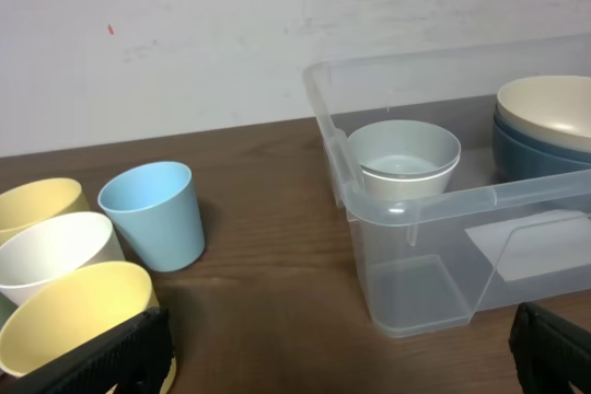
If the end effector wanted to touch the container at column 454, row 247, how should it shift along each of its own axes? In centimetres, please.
Right: 7.2 cm / down: 4.7 cm / forward: 10.5 cm.

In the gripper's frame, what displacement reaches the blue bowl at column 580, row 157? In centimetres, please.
Right: 21.3 cm / down: 3.0 cm / forward: 21.8 cm.

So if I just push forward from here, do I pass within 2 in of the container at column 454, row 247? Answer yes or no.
No.

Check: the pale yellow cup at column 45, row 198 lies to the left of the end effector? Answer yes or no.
Yes.

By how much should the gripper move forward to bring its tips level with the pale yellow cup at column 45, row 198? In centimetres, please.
21.7 cm.

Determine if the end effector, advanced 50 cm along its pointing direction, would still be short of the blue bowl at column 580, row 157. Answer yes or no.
No.

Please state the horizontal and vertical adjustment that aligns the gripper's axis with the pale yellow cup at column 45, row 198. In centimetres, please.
Left: 26.3 cm / down: 7.0 cm.

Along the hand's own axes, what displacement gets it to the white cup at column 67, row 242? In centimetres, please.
Left: 21.4 cm / down: 8.4 cm / forward: 16.7 cm.

